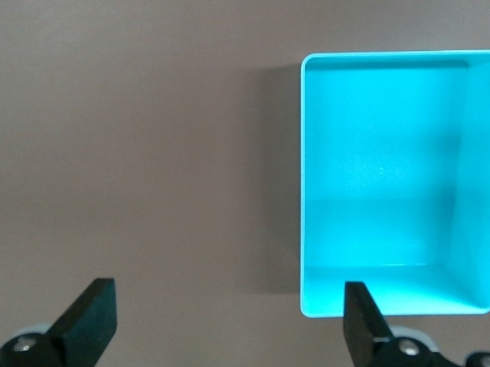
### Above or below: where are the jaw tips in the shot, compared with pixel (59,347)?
In the shot, the jaw tips are above pixel (59,347).

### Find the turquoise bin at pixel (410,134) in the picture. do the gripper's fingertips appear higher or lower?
In the picture, the gripper's fingertips appear lower than the turquoise bin at pixel (410,134).

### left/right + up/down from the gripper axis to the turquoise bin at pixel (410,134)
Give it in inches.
The gripper should go 8.7 in right and 1.3 in up.

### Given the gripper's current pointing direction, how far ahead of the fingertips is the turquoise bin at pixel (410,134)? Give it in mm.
Looks like 370 mm.

